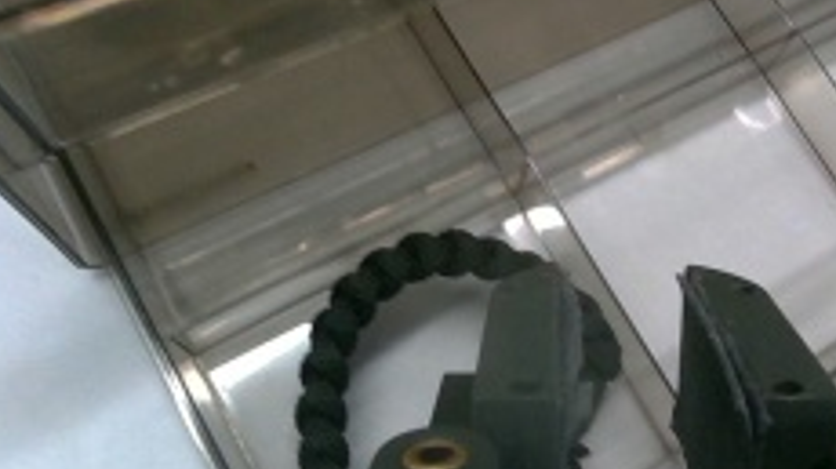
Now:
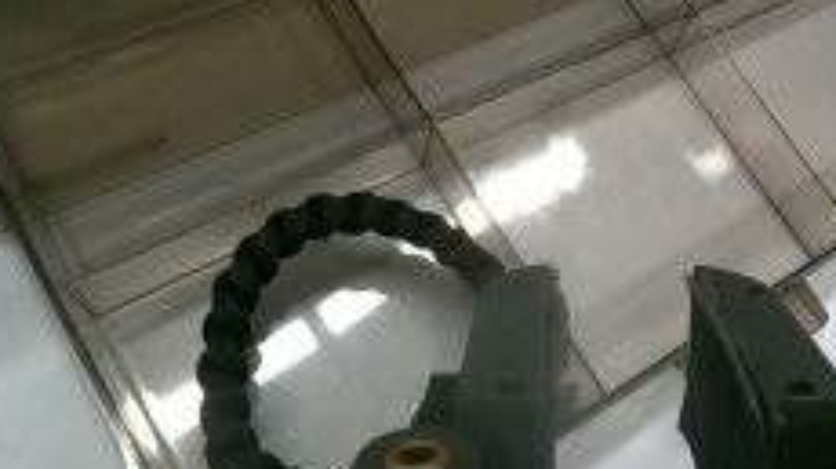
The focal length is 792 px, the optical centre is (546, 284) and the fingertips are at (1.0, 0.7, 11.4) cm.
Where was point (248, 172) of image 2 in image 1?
[340, 202]
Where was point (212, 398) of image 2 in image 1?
[312, 444]
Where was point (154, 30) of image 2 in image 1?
[249, 74]
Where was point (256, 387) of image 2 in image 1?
[353, 432]
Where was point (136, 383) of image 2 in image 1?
[232, 419]
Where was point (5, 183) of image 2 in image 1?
[103, 218]
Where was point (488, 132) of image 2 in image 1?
[580, 156]
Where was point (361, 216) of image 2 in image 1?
[460, 259]
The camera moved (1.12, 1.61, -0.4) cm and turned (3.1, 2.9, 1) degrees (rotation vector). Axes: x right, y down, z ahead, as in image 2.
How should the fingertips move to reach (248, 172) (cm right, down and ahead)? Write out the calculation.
Match in image 1: (340, 202)
Lens distortion: small
With the camera's turn undone = (340, 202) rotated by (-3.1, -2.9, -1) degrees = (296, 248)
Disparity in y = 248 − 172 = 76 px
Pixels from centre = 248 − 284 = -36 px
Depth = (focal length × move down − pixels from centre × move ahead) / disparity = (792 × 1.61 − (-36) × (-0.4)) / 76 = (1275.12 − 14.4) / 76 = 1260.72 / 76 = 16.6 cm
Right of the camera = (x − centre x) × depth / focal length = (248 − 546) × 16.6 / 792 = -6.2 cm
Down from the camera = (y − centre y) × depth / focal length = (172 − 284) × 16.6 / 792 = -2.3 cm
Offset = (right, down, depth) − fingertips = (-6.2, -2.3, 16.6) − (1.0, 0.7, 11.4) = (-7.2, -3.0, 5.2) cm
Between the fingers? no
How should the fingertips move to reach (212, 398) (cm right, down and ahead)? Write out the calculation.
Match in image 1: (312, 444)
Lens distortion: small
With the camera's turn undone = (312, 444) rotated by (-3.1, -2.9, -1) degrees = (268, 497)
Disparity in y = 497 − 398 = 99 px
Pixels from centre = 497 − 284 = 213 px
Depth = (focal length × move down − pixels from centre × move ahead) / disparity = (792 × 1.61 − 213 × (-0.4)) / 99 = (1275.12 − (-85.2)) / 99 = 1360.32 / 99 = 13.7 cm
Right of the camera = (x − centre x) × depth / focal length = (212 − 546) × 13.7 / 792 = -5.8 cm
Down from the camera = (y − centre y) × depth / focal length = (398 − 284) × 13.7 / 792 = 2.0 cm
Offset = (right, down, depth) − fingertips = (-5.8, 2.0, 13.7) − (1.0, 0.7, 11.4) = (-6.8, 1.3, 2.3) cm
Between the fingers? no
